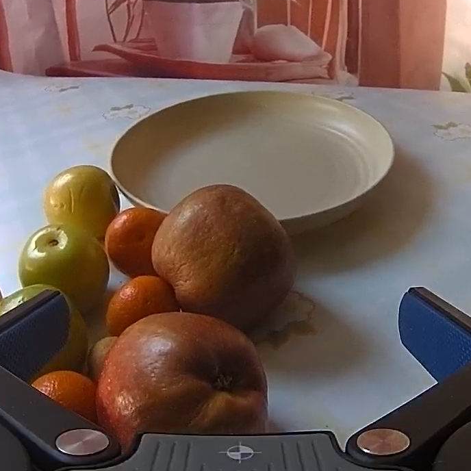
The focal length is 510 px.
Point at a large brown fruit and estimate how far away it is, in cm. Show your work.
Location: (224, 256)
Edges: (173, 208), (274, 309)
Size in pixels = sqrt((274 - 173)**2 + (309 - 208)**2) = 143 px
Actual size ~ 6.4 cm
Depth = focal length * actual size / size in pixels = 510 * 6.4 / 143 = 22.8 cm
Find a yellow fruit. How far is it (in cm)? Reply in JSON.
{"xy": [80, 199], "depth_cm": 28.7}
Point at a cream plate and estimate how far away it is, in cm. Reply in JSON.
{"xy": [354, 133], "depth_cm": 38.2}
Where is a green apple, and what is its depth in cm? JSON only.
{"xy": [63, 259], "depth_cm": 23.6}
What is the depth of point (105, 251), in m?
0.27
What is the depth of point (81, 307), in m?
0.24
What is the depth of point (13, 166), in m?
0.41
